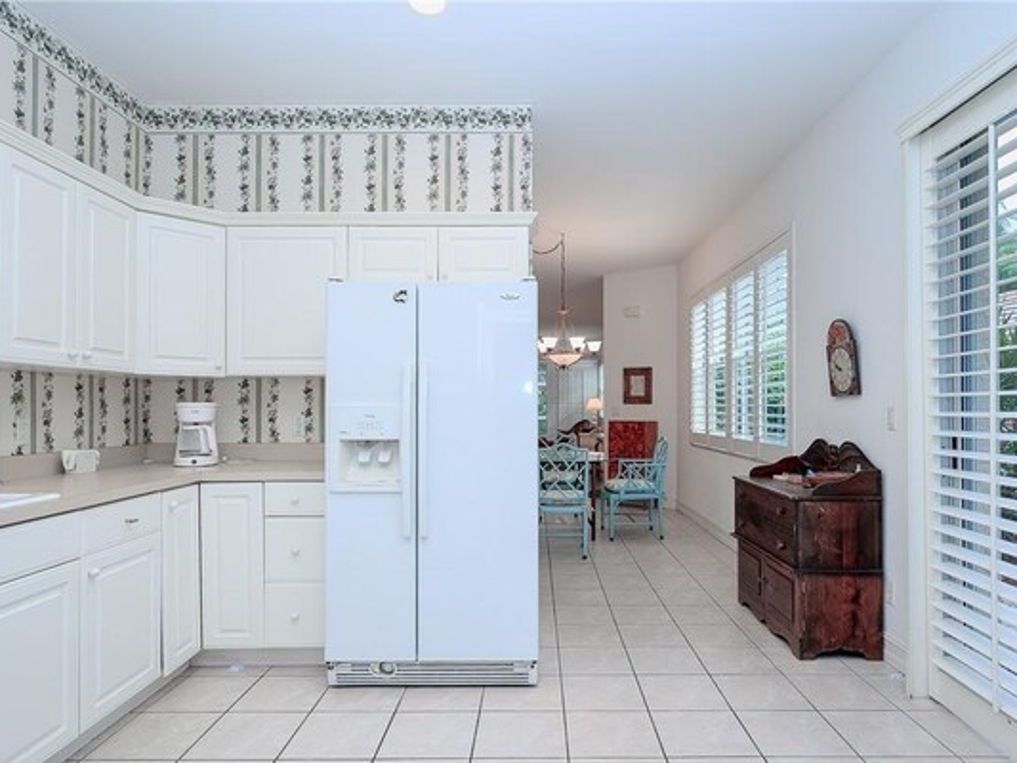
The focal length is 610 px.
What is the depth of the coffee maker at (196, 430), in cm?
305.3
